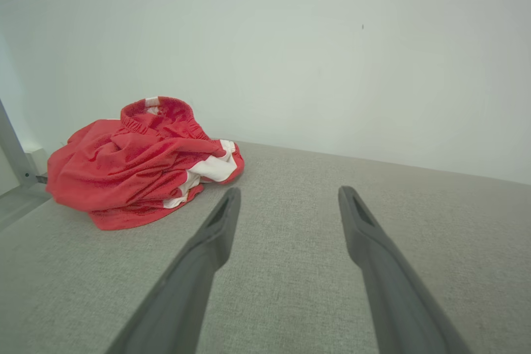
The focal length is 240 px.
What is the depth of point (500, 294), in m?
0.23
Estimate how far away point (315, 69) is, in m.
0.58
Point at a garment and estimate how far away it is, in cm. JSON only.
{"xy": [132, 163], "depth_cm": 25.3}
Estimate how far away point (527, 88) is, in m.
0.54
